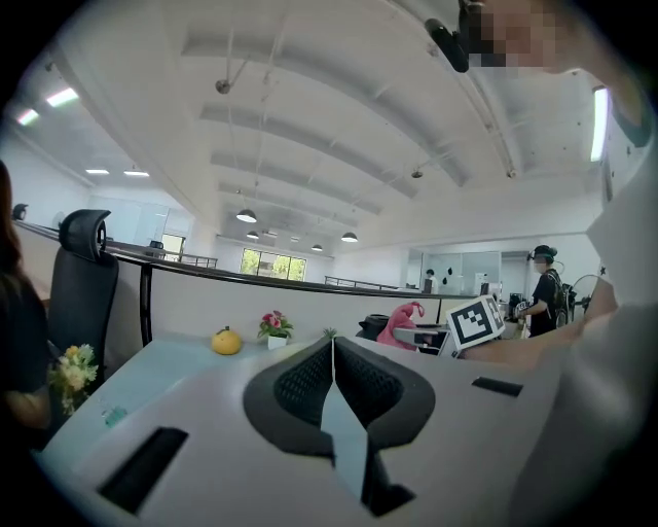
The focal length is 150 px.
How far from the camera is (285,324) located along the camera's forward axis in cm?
52.7

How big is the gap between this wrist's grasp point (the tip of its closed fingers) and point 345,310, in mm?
638

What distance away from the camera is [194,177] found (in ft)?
9.10

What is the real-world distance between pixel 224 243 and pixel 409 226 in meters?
6.29

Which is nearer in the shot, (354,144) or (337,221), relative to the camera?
(354,144)

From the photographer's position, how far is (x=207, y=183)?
11.485 feet

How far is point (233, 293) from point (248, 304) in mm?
66

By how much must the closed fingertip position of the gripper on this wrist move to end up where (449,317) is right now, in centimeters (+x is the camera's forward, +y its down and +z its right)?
(8.7, 3.3, 17.7)

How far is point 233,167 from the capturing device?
3.34 metres

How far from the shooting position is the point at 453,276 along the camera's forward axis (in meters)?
4.27

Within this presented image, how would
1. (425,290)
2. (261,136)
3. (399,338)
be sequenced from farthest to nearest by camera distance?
(425,290), (261,136), (399,338)

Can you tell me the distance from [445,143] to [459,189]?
161.2cm

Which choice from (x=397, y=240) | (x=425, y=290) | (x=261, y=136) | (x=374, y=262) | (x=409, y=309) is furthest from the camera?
(x=374, y=262)

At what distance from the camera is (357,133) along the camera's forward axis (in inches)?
96.08

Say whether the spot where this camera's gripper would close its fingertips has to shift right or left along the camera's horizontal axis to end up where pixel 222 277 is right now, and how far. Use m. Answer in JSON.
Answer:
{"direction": "left", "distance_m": 0.405}

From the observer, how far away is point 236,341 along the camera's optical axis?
1.461 feet

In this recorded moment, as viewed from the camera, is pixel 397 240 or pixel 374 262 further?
pixel 374 262

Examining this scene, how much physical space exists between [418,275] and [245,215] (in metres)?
5.69

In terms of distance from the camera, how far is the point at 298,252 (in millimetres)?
5725

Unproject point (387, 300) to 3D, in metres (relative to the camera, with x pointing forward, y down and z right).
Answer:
(0.836, 0.219, 0.324)

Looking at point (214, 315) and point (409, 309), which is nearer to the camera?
point (409, 309)

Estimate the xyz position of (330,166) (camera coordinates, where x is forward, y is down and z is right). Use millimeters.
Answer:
(3539, -2392, 19)

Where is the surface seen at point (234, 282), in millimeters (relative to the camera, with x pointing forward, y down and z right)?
(523, 79, -353)

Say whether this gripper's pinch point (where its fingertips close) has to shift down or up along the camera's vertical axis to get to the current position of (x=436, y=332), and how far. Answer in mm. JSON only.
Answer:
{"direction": "down", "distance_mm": 66}

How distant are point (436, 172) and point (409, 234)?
1.92 m

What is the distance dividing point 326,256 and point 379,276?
226.5 centimetres

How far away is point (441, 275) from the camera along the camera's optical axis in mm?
4655
